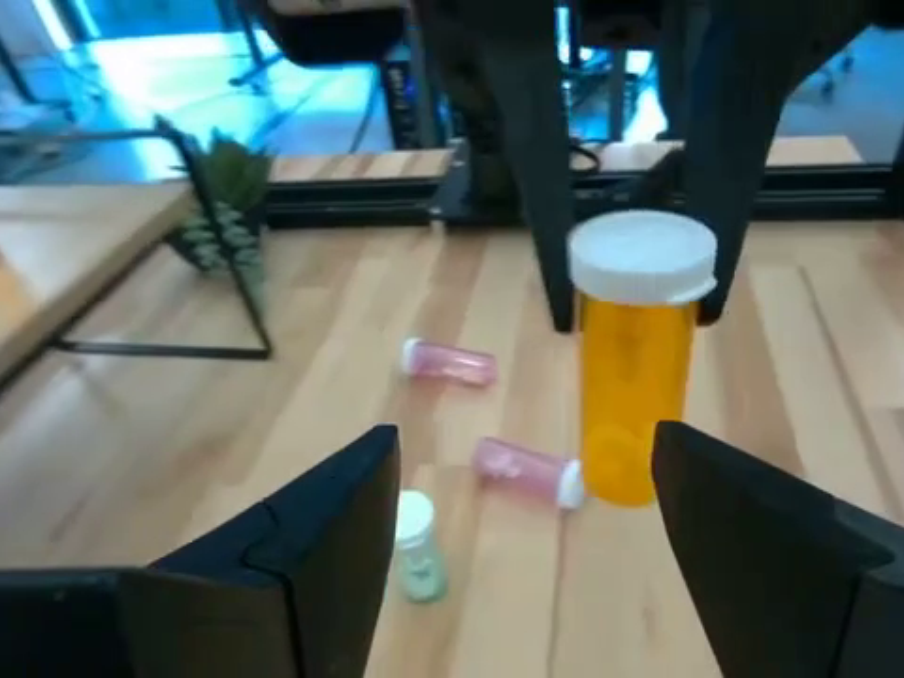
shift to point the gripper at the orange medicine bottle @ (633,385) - right 2.2 cm, up 0.6 cm
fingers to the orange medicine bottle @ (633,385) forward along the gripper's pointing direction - 1.5 cm
